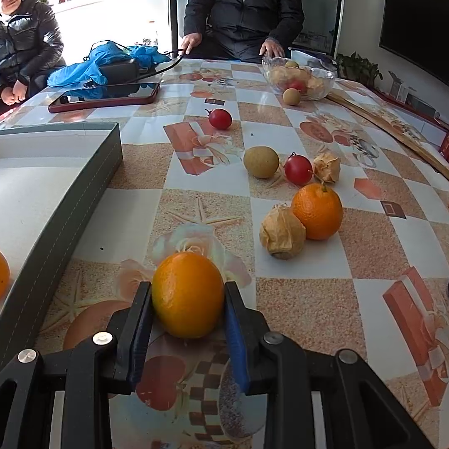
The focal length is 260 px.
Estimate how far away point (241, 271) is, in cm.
13.7
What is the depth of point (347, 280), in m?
0.129
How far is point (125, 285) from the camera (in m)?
0.131
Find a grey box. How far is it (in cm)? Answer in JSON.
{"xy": [94, 188], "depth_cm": 16.4}
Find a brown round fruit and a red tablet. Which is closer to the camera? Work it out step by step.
Brown round fruit: pixel (261, 162), depth ≈ 18.1 cm
Red tablet: pixel (104, 97), depth ≈ 31.2 cm
Depths: 18.1 < 31.2
Closer: brown round fruit
